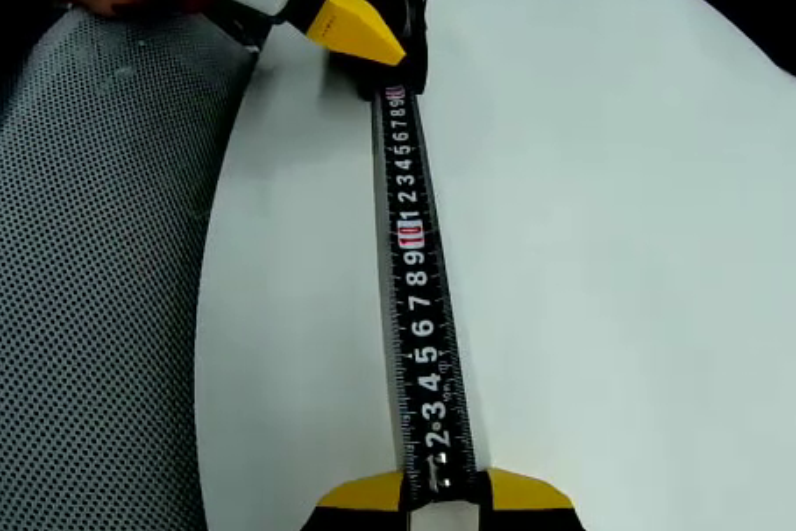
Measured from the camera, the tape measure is 5 in away.
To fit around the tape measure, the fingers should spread 1 in.
